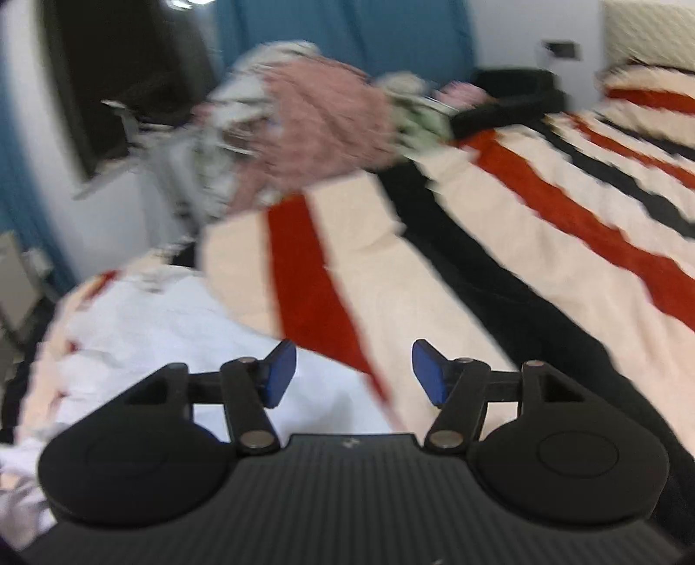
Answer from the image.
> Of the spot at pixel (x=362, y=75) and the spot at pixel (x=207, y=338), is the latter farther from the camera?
no
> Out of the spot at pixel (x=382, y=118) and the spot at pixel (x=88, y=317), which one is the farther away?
Of the spot at pixel (x=382, y=118) and the spot at pixel (x=88, y=317), the more remote from the camera is the spot at pixel (x=382, y=118).
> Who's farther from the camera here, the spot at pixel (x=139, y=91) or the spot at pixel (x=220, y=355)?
Seen from the camera, of the spot at pixel (x=139, y=91) and the spot at pixel (x=220, y=355) the further one is the spot at pixel (x=139, y=91).
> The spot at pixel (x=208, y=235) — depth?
Judging by eye, the spot at pixel (x=208, y=235) is 54.3 centimeters from the camera.
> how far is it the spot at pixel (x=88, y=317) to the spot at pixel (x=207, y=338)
The spot at pixel (x=88, y=317) and the spot at pixel (x=207, y=338) are 28.4 centimeters apart.
